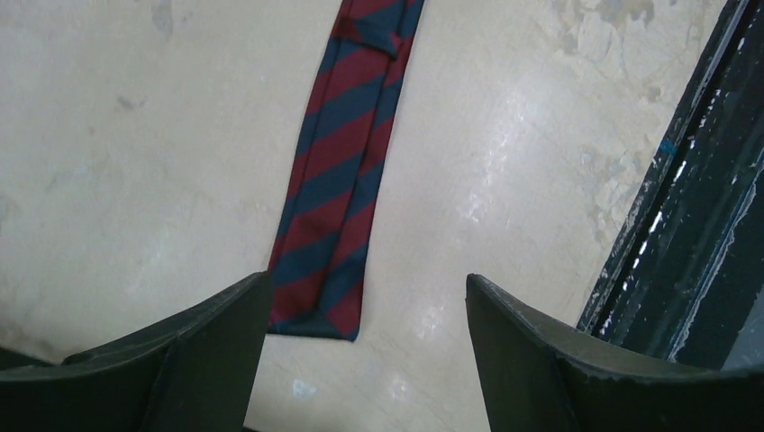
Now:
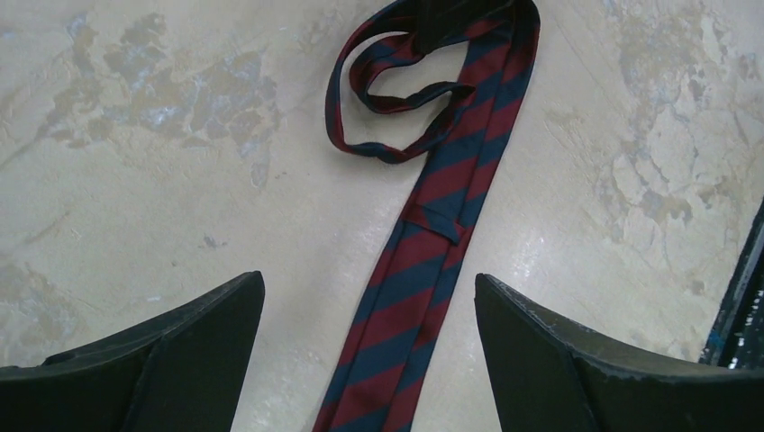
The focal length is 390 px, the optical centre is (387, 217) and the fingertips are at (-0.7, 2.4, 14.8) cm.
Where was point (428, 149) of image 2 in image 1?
out of view
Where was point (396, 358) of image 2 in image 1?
[343, 184]
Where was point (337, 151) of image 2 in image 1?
out of view
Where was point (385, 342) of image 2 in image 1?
[329, 169]
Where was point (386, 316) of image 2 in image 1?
[328, 144]
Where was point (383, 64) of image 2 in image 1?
out of view
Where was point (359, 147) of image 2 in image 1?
out of view
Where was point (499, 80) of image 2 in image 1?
out of view
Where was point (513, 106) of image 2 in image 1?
out of view
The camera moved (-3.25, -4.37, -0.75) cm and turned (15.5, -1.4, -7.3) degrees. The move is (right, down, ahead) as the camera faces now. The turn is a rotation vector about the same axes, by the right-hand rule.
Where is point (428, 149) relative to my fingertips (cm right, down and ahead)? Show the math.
Match in image 1: out of view, so can't triangulate
Depth by eye ≈ 30.9 cm
Right of the camera = (x - centre x) * depth / focal length = (428 - 387) * 30.9 / 390 = 3.2 cm
Down from the camera = (y - centre y) * depth / focal length = (149 - 217) * 30.9 / 390 = -5.4 cm
From the fingertips = (right, down, depth) - fingertips = (3.2, -5.4, 30.9) - (-0.7, 2.4, 14.8) = (3.9, -7.8, 16.1) cm
Is that point where the fingertips would close? no
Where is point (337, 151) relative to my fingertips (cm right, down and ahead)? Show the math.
Match in image 1: out of view, so can't triangulate
Depth by eye ≈ 30.8 cm
Right of the camera = (x - centre x) * depth / focal length = (337 - 387) * 30.8 / 390 = -3.9 cm
Down from the camera = (y - centre y) * depth / focal length = (151 - 217) * 30.8 / 390 = -5.2 cm
From the fingertips = (right, down, depth) - fingertips = (-3.9, -5.2, 30.8) - (-0.7, 2.4, 14.8) = (-3.2, -7.6, 16.0) cm
Is that point where the fingertips would close? no
